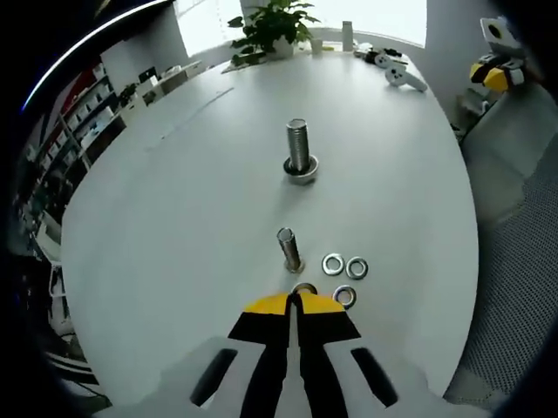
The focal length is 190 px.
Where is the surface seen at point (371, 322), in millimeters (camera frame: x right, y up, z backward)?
(64, -87, -116)

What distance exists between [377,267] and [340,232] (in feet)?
0.15

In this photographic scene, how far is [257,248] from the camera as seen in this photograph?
0.534 ft

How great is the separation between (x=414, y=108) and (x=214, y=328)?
0.49m

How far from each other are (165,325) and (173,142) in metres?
0.34

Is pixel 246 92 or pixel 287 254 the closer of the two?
pixel 287 254

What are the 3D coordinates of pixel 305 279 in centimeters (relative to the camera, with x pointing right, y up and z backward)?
(1.2, -5.5, -14.3)

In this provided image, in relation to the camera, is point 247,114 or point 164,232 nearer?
point 164,232

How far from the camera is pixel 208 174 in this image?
22.7cm

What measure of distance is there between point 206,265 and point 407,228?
0.651ft

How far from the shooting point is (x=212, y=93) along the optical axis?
44.8 centimetres

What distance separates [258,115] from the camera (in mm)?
299

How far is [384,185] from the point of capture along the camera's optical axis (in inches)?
7.21

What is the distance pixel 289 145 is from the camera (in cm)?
16.4

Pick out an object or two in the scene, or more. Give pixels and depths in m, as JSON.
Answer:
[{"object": "washers", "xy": [328, 271], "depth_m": 0.143}, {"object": "table", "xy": [174, 218], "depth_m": 0.195}, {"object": "washer", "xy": [303, 286], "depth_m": 0.138}, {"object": "threaded stud", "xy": [289, 250], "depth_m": 0.112}]

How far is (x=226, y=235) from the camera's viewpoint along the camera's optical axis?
174mm

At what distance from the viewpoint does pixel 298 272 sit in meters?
0.15

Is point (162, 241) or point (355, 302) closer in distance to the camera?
point (355, 302)
